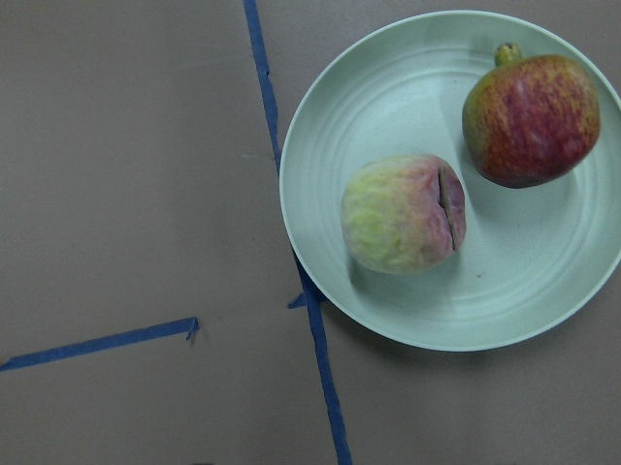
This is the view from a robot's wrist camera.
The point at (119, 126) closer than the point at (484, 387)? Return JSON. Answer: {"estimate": false}
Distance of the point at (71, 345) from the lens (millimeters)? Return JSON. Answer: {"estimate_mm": 362}
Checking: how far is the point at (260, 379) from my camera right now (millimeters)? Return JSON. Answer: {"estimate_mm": 333}
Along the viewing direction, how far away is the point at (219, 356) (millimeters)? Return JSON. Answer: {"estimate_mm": 340}
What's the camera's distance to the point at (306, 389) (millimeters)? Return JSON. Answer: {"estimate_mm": 327}
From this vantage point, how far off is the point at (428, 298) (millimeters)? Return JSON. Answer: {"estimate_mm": 309}
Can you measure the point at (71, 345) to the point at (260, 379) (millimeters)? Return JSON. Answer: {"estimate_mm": 160}
